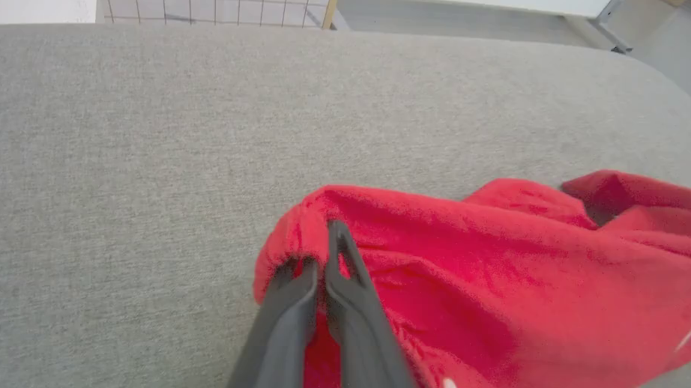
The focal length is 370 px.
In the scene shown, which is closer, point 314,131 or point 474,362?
point 474,362

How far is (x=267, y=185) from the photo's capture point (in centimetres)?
20.4

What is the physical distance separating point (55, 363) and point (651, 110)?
55.9 centimetres

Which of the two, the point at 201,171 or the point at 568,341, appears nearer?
the point at 568,341

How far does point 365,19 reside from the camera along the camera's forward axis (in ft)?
3.531

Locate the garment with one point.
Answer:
[503,288]

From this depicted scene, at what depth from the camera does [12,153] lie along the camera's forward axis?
170mm

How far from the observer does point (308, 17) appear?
2.752ft

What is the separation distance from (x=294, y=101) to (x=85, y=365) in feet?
0.637

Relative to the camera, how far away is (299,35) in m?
0.322

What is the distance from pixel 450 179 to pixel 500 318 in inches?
4.94

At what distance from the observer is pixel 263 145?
0.222 metres

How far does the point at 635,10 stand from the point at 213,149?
239.8 centimetres

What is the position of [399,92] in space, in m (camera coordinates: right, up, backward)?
(0.041, 0.080, -0.298)

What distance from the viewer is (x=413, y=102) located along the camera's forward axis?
29.3 centimetres

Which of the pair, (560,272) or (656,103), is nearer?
(560,272)

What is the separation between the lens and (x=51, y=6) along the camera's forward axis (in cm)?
56.6

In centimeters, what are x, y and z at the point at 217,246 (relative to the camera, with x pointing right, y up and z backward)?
(-6.3, -2.5, -17.5)
